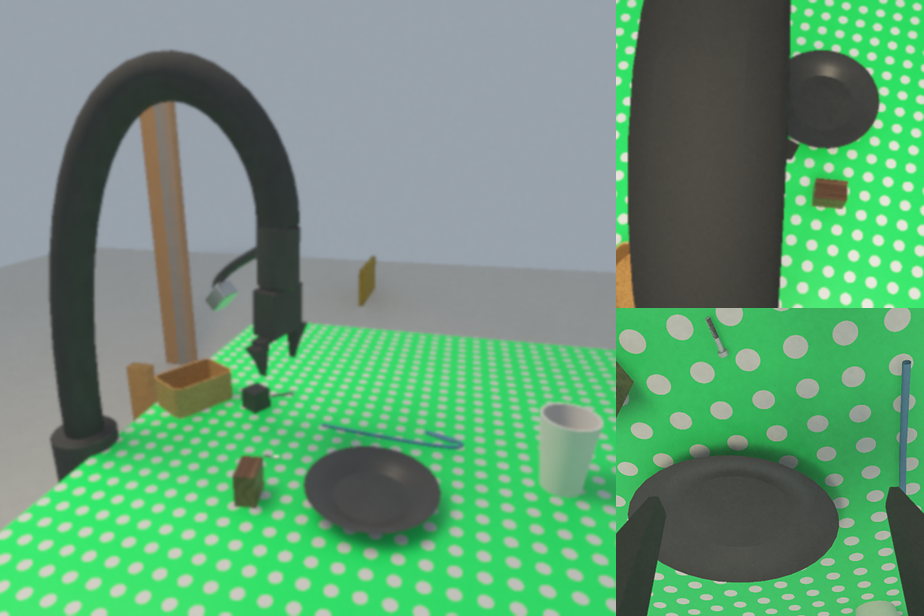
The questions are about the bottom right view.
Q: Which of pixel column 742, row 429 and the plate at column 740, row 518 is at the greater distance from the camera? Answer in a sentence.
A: Of the pair pixel column 742, row 429 and the plate at column 740, row 518, the one farther out is the plate at column 740, row 518.
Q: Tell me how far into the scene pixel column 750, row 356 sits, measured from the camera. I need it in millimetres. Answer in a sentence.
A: From the viewpoint of this photo, pixel column 750, row 356 is 215 millimetres away.
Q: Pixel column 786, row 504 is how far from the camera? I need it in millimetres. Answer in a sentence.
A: Pixel column 786, row 504 has a depth from the camera of 298 millimetres.
